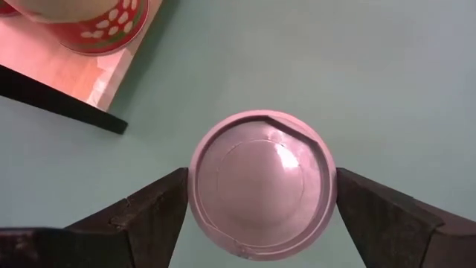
Right now, the sixth is 1.7 centimetres from the gripper tips.
